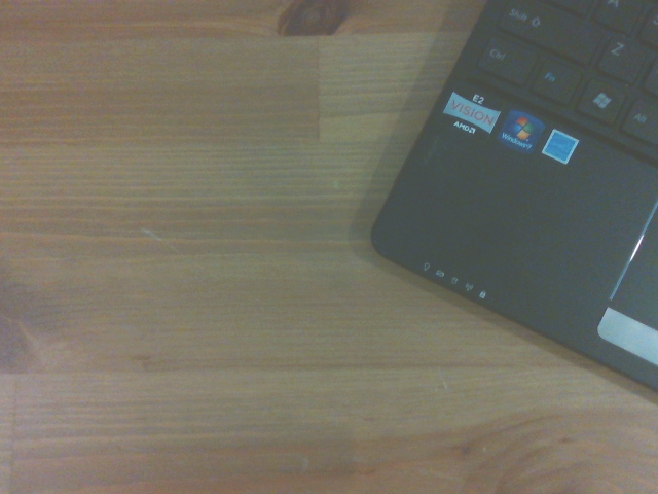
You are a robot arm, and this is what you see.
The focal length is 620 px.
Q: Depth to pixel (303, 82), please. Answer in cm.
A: 26.1 cm
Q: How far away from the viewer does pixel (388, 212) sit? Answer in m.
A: 0.245 m
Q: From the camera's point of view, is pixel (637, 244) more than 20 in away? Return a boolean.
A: False
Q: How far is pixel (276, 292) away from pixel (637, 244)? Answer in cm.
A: 14.0 cm
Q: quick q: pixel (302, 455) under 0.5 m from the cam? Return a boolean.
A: True
